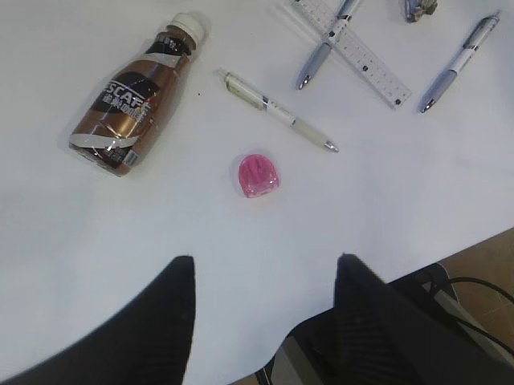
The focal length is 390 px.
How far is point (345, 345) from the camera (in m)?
0.108
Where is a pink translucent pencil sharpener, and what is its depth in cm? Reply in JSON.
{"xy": [259, 180], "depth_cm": 38.7}
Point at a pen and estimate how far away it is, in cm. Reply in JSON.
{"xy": [236, 84], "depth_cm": 40.4}
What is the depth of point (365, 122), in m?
0.417
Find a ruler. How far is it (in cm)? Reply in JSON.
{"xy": [388, 84], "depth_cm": 42.3}
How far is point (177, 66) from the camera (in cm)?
37.6
